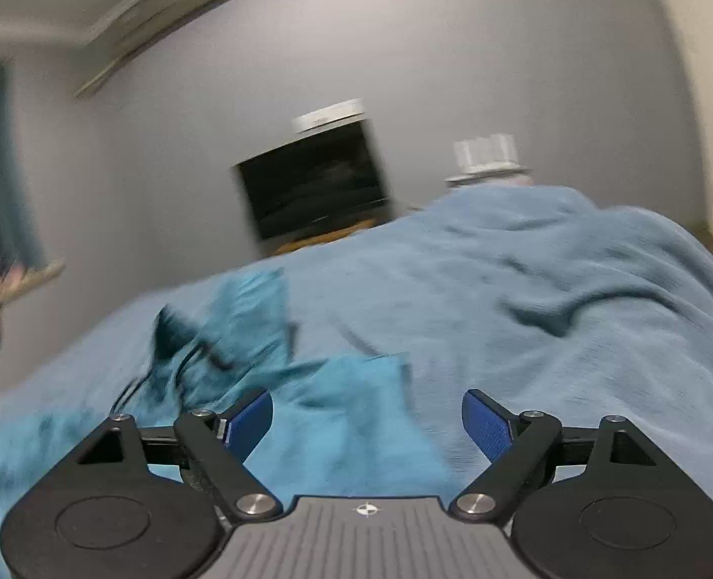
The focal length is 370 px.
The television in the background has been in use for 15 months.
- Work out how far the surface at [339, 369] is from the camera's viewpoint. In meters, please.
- 0.40 m.
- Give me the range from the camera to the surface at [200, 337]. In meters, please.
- 0.59 m.
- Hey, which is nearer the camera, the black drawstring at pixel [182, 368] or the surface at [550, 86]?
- The black drawstring at pixel [182, 368].
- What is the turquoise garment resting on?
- The turquoise garment is resting on a greyish-blue blanket.
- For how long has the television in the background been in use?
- The television has been in use for 15 months.
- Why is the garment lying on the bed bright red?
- It is not red; it is turquoise blue.
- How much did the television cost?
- The photo cannot show its price.
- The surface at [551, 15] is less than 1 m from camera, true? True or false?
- False.
